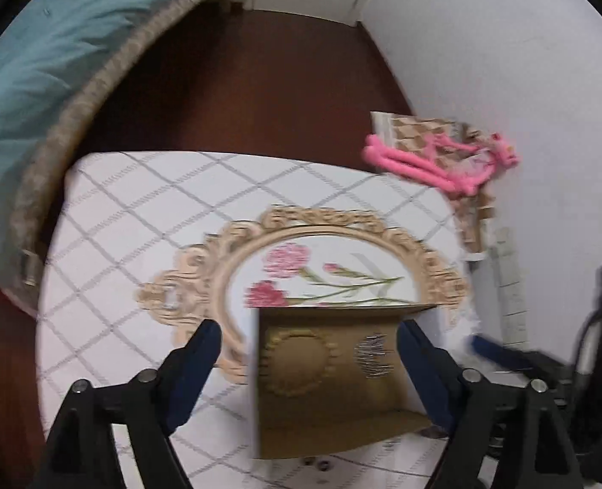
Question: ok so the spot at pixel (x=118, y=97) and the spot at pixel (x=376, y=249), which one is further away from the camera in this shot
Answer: the spot at pixel (x=118, y=97)

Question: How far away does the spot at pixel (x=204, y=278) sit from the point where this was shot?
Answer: 25.7 centimetres

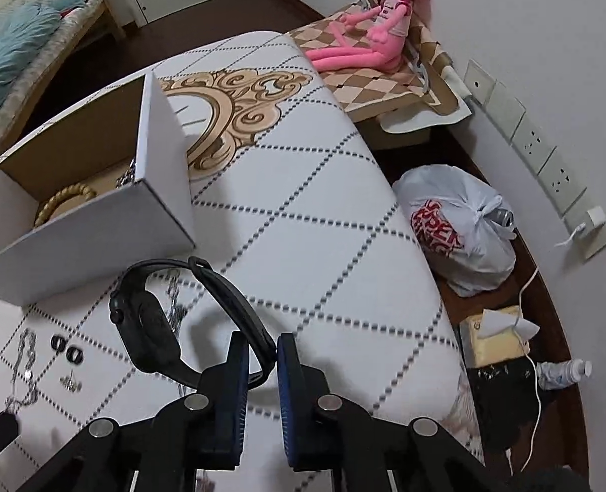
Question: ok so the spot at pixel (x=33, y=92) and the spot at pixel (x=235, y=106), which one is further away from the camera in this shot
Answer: the spot at pixel (x=33, y=92)

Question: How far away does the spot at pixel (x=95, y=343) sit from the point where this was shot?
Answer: 16.6 centimetres

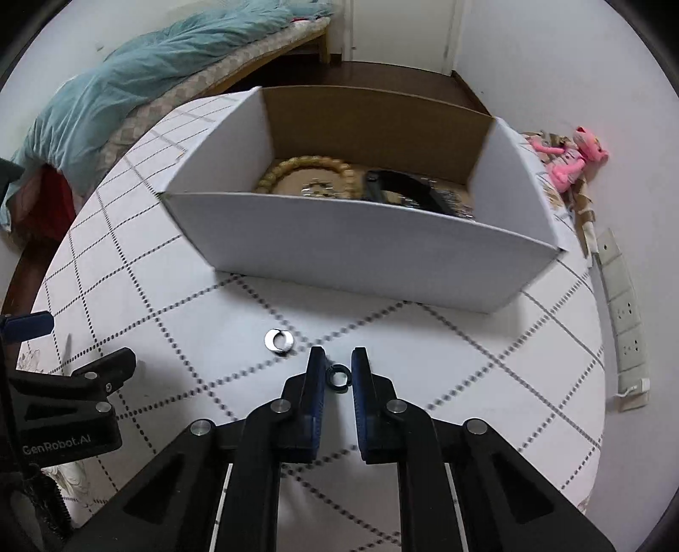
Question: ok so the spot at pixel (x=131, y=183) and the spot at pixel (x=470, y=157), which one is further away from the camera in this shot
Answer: the spot at pixel (x=131, y=183)

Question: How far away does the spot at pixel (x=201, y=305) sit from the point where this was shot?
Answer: 14.6 centimetres

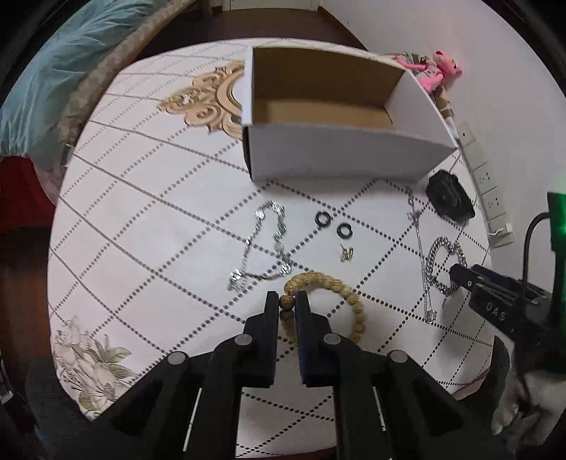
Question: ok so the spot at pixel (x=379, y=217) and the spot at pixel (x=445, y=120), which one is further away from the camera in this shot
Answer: the spot at pixel (x=445, y=120)

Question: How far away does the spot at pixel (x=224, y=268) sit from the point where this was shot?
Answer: 16.6 centimetres

